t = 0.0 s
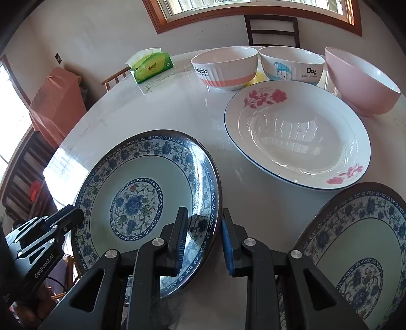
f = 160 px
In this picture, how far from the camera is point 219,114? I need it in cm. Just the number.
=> 20.7
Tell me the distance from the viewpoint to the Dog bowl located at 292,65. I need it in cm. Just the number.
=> 14.7
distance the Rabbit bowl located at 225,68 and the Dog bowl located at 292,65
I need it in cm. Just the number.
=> 9.7
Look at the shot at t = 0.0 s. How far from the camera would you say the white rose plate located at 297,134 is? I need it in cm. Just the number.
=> 15.4
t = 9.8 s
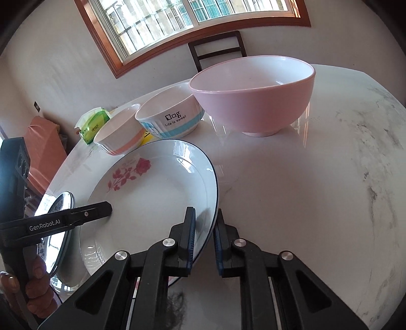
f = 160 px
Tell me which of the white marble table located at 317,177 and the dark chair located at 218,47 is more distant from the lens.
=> dark chair
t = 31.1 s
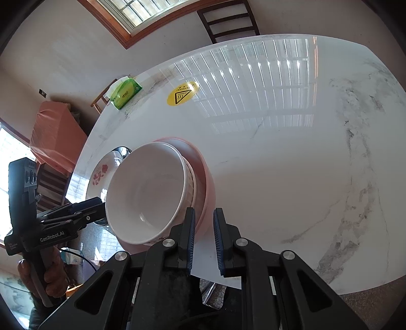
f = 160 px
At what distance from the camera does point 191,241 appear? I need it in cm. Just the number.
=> 8.3
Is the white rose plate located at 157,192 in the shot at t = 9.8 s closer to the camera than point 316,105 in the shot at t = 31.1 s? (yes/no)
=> Yes
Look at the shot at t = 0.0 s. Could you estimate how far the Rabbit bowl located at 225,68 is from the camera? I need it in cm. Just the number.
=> 18.5
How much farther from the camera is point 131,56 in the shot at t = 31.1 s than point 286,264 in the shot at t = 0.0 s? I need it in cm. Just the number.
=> 94.4
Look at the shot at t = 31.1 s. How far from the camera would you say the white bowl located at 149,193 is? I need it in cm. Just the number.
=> 18.3
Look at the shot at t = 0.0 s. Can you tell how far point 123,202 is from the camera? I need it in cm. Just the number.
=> 16.4
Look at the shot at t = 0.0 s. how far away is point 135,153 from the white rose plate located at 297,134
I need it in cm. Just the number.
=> 20.0
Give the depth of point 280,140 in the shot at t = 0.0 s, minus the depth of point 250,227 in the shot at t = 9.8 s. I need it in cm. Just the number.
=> 3.3
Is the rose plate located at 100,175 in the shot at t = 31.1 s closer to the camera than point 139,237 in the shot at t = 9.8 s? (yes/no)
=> No
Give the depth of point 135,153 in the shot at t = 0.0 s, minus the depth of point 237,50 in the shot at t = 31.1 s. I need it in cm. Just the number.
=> -18.7
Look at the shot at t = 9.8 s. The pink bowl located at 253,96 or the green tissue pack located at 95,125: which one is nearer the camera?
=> pink bowl
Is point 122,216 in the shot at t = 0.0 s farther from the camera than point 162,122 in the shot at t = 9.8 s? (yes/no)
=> No
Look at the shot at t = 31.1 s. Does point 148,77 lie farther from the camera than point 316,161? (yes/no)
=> Yes
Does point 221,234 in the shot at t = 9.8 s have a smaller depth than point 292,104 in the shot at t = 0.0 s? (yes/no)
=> Yes
